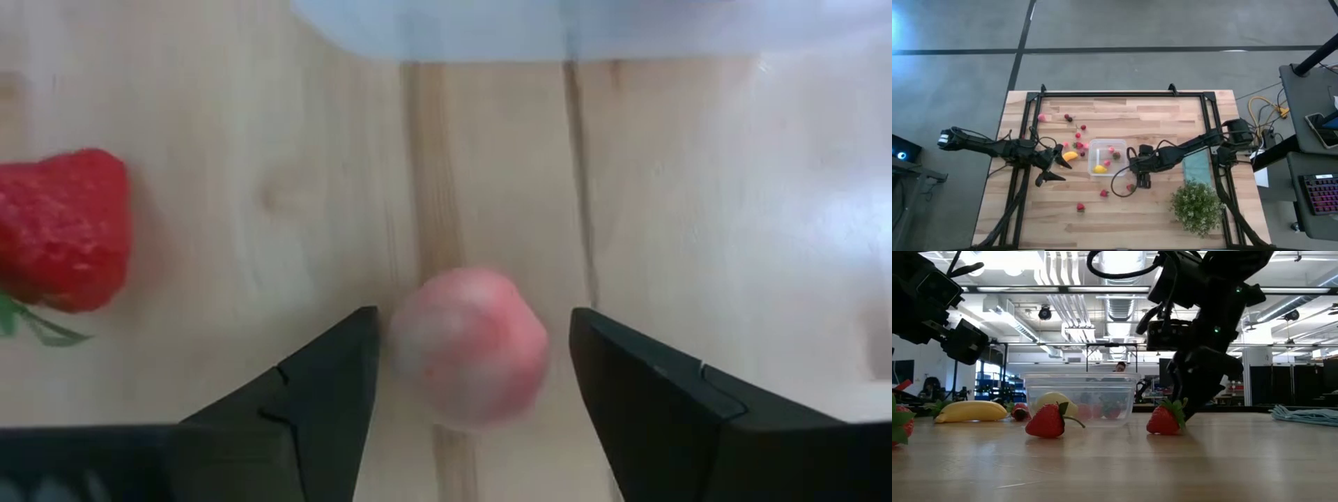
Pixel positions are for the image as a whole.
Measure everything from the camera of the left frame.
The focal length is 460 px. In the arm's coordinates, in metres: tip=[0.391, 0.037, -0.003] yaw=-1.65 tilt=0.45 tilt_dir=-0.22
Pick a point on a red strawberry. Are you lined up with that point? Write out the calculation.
Red strawberry: at (59, 227)
Spot straight below the gripper: (488, 328)
Offset right in the picture ≈ -0.085 m
Offset up in the picture ≈ 0.020 m
Picture right, in the arm's axes = (cos(yaw), sin(yaw)) = (cos(-1.65), sin(-1.65)) = (-0.079, -0.997)
Picture up, in the arm's axes = (-sin(yaw), cos(yaw)) = (0.997, -0.079)
Move = offset right × picture right + offset up × picture up = -0.085 × (-0.079, -0.997) + 0.020 × (0.997, -0.079) = (0.027, 0.083) m
Target = tip + move = (0.391, 0.037) + (0.027, 0.083) = (0.418, 0.120) m
Length of the move = √(0.027² + 0.083²) = 0.087 m
Lined up (within 0.02 m)? 0.087 ≥ 0.02, so no
